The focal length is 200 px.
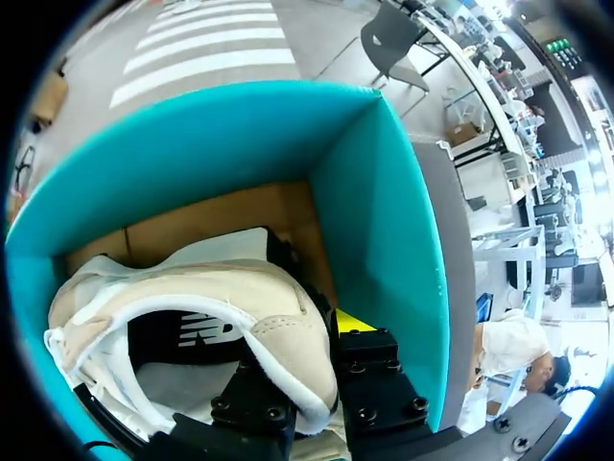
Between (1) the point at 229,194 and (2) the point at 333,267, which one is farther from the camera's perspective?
(2) the point at 333,267

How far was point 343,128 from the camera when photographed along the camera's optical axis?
115 millimetres

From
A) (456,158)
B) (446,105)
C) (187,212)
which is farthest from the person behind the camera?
(446,105)

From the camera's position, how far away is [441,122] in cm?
160.8

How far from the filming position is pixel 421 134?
4.738 feet

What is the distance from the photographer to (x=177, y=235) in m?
0.158

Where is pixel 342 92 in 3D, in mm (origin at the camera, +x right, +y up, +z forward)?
(11, 70, 80)

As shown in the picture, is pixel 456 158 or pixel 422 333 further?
pixel 456 158

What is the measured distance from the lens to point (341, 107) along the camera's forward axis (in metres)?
0.091

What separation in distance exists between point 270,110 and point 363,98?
0.048 metres

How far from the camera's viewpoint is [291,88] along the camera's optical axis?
70 mm

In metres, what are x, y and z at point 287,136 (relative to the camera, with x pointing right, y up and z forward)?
(-0.020, 0.060, 0.111)

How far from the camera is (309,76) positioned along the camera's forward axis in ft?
3.651

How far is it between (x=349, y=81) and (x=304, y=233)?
160.5 cm

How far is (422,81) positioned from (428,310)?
143.4 cm

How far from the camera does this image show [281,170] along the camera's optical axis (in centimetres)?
16.6

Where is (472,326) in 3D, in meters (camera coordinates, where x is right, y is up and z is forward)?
(0.344, -0.203, 0.328)

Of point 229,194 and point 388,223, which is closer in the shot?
point 388,223

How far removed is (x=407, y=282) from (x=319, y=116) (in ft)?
0.352

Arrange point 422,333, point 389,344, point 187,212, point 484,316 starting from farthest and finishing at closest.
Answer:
point 484,316
point 187,212
point 422,333
point 389,344

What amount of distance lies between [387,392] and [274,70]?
1582 mm

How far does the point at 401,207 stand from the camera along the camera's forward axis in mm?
101

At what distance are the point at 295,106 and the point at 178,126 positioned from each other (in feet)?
0.183
